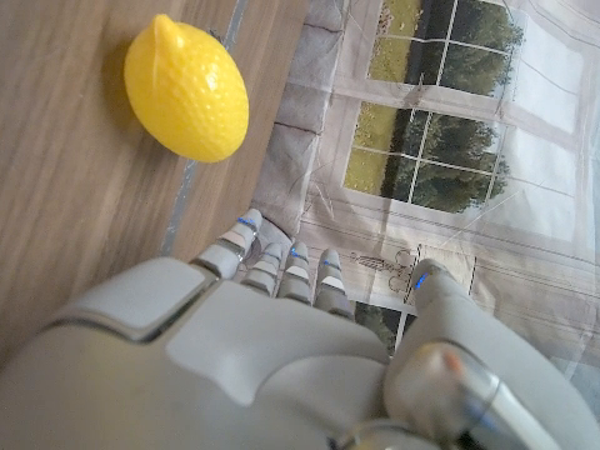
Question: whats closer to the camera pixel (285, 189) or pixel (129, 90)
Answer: pixel (129, 90)

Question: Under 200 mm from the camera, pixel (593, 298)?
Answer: nope

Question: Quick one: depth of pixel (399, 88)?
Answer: 493 mm

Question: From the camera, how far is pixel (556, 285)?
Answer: 453 mm

